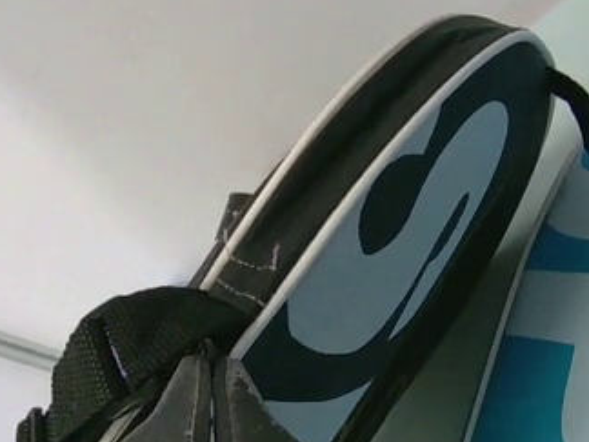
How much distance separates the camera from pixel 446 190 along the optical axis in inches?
7.64

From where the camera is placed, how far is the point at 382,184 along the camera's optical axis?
0.525ft

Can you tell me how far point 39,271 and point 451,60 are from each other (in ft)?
2.365

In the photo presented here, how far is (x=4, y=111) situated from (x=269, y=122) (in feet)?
0.693

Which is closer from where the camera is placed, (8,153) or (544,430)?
(544,430)

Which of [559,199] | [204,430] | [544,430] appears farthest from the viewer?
[559,199]

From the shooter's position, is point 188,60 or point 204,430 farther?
point 188,60

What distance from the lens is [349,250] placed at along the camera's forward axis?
16.1 cm

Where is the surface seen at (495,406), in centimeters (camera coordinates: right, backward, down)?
(7.9, -28.6, 7.4)

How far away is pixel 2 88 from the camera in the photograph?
0.521m

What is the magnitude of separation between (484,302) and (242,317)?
0.652ft

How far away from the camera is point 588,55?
0.344m

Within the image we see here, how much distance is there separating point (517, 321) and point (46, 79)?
369 millimetres

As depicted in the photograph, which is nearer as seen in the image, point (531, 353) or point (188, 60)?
point (531, 353)

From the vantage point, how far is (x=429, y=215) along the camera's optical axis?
19.3 cm

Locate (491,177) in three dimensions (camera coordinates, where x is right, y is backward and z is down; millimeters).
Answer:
(58, -221, -12)

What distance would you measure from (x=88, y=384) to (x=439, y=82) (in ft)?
0.337

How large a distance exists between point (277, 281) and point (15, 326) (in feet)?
3.115

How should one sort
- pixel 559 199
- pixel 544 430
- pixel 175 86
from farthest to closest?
pixel 175 86
pixel 559 199
pixel 544 430

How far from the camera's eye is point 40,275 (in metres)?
0.816

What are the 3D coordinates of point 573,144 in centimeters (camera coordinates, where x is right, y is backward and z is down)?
(11.2, -30.3, -3.0)

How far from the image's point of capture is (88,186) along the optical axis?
625 millimetres

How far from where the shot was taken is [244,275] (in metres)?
0.149
